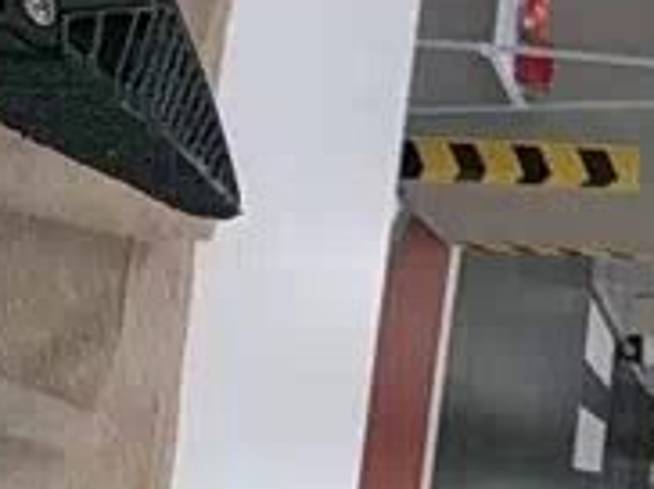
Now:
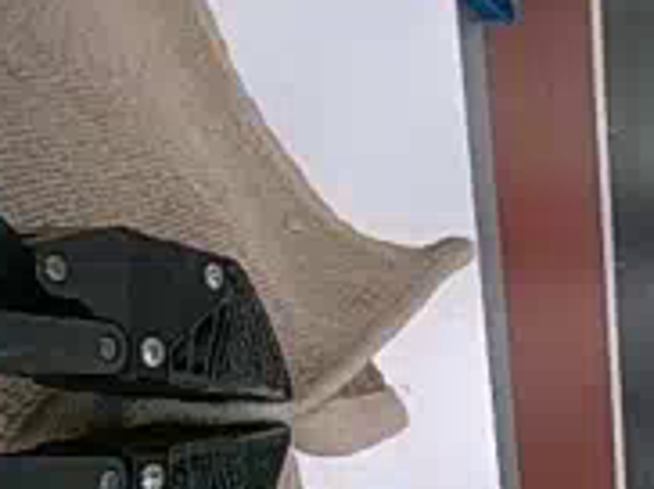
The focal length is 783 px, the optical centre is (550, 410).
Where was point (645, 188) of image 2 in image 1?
[471, 415]
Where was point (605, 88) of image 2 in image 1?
[451, 331]
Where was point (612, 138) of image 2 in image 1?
[449, 376]
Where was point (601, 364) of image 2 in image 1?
out of view
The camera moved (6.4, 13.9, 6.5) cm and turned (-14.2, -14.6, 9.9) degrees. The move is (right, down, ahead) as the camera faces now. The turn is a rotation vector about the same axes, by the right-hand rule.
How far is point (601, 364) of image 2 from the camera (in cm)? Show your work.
Match in image 1: out of view, so can't triangulate
Depth ≈ 305.1 cm
